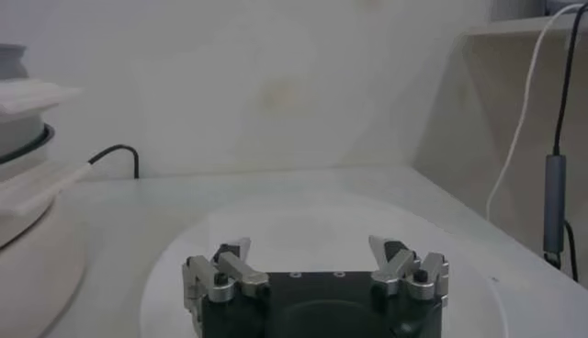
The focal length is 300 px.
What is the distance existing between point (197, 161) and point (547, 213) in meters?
0.542

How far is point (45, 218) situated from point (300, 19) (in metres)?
0.447

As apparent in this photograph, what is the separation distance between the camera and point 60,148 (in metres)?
0.513

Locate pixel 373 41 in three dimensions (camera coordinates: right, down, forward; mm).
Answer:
(137, -237, 538)

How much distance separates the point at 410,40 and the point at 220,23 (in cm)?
33.5

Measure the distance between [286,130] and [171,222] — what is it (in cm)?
26.5

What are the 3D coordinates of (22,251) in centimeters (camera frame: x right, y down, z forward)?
(-20.6, 5.7, 22.5)

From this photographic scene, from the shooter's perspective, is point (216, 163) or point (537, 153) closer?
point (216, 163)

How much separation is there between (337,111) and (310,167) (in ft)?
0.394

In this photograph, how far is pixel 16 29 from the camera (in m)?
0.450

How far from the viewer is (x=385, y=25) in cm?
53.2

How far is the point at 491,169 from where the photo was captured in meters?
0.678

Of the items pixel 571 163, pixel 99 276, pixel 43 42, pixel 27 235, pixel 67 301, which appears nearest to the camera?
pixel 27 235

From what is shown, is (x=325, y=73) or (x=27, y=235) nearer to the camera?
(x=27, y=235)

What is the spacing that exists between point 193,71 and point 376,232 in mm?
388

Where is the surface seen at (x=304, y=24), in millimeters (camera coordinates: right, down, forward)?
(13, -253, 508)

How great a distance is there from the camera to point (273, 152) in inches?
22.84

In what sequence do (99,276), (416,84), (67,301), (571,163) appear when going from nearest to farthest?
1. (67,301)
2. (99,276)
3. (416,84)
4. (571,163)

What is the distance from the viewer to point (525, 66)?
59.9 centimetres

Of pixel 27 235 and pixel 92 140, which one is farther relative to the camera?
pixel 92 140

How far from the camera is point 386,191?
1.661ft

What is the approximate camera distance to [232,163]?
1.886 ft

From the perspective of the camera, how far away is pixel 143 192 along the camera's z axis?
1.625 ft
